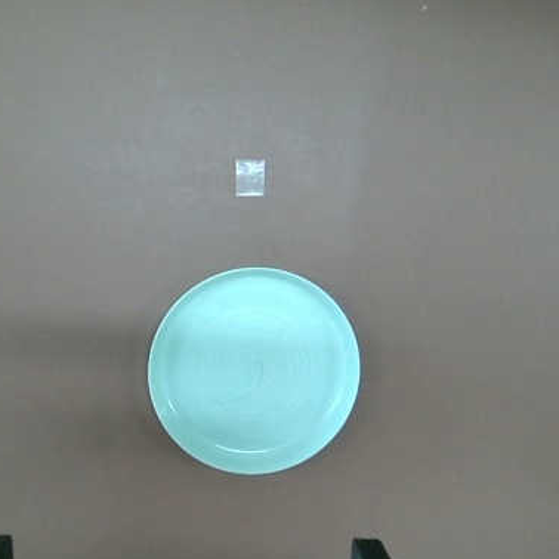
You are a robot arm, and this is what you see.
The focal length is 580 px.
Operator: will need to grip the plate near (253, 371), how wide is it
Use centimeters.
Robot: about 18.4 centimeters
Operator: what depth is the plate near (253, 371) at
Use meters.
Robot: about 0.512 meters
